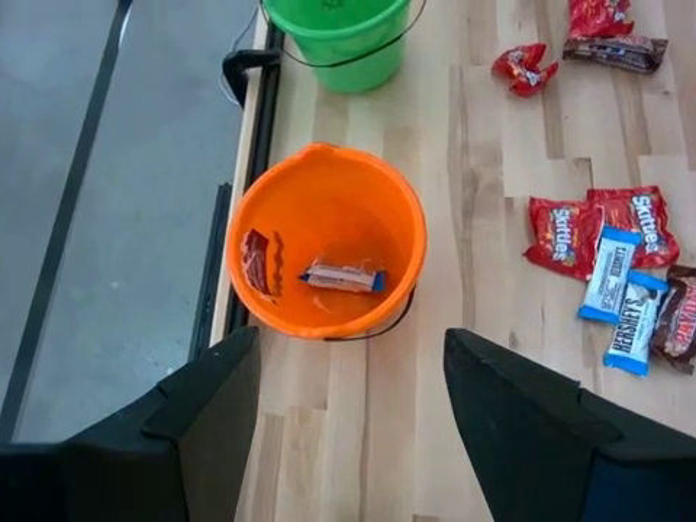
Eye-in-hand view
end effector advance needed to reach the red candy located at (566, 222) - 36 centimeters.
lateral move to align with the dark brown candy bar located at (679, 332) - Right: 31 centimeters.
camera depth of the dark brown candy bar located at (679, 332) - 41 centimeters.
